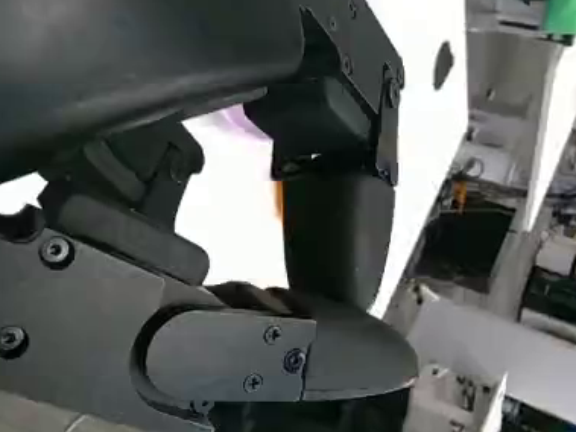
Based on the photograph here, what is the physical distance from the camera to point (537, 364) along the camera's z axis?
10.097 ft

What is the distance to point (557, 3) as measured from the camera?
0.948m

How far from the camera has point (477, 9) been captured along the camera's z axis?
1057 millimetres

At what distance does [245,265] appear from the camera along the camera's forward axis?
1.421ft

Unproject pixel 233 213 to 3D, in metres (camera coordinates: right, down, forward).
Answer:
(-0.036, -0.001, 0.401)

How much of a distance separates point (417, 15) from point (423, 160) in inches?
7.85

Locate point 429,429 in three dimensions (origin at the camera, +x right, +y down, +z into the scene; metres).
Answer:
(0.795, 1.207, 3.304)

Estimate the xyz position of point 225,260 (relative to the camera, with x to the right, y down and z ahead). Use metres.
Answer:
(-0.042, 0.031, 0.410)

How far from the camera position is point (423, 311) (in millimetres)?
3458

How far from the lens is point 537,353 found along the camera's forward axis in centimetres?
309.6

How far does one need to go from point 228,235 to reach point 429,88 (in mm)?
388

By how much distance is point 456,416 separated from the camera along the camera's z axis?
3.169m

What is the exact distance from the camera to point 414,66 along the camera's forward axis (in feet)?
2.069

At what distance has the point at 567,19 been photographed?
961mm
